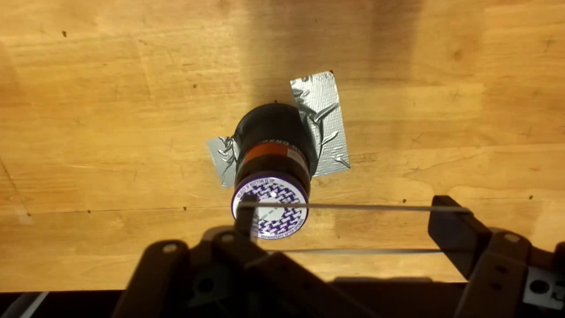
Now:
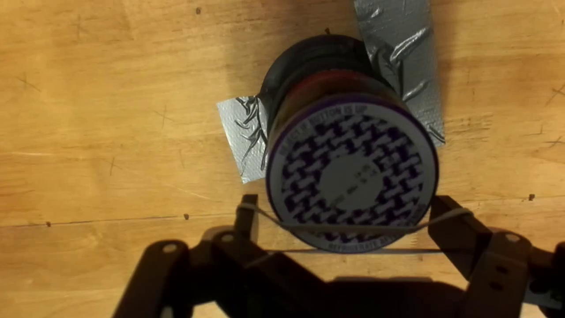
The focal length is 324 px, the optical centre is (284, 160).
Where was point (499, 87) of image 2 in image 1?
[380, 137]
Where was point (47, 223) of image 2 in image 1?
[88, 211]
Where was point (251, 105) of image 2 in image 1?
[228, 142]
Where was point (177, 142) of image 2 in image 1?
[179, 162]
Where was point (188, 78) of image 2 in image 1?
[187, 124]
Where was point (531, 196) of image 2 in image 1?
[404, 200]
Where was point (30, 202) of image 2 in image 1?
[77, 197]
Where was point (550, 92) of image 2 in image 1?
[411, 141]
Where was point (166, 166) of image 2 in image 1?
[172, 177]
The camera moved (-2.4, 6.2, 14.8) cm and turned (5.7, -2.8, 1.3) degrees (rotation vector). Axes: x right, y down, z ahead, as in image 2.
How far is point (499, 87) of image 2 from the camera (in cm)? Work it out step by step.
In image 1: (380, 137)
Lens distortion: small
Without the rotation = (380, 137) rotated by (-5.7, 2.8, -1.3) degrees = (397, 167)
Disparity in x = 397 − 499 = -102 px
Pixels from centre = 397 − 284 = 113 px
Depth = (focal length × move right − pixels from centre × move ahead) / disparity = (324 × (-2.4) − 113 × 14.8) / (-102) = (-777.6 − 1672.4) / (-102) = -2450 / (-102) = 24.0 cm
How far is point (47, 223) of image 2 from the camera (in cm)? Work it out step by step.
In image 1: (88, 211)
Lens distortion: small
Without the rotation = (88, 211) rotated by (-5.7, 2.8, -1.3) degrees = (107, 247)
Disparity in x = 107 − 47 = 60 px
Pixels from centre = 107 − 284 = -177 px
Depth = (focal length × move right − pixels from centre × move ahead) / disparity = (324 × (-2.4) − (-177) × 14.8) / 60 = (-777.6 − (-2619.6)) / 60 = 1842 / 60 = 30.7 cm
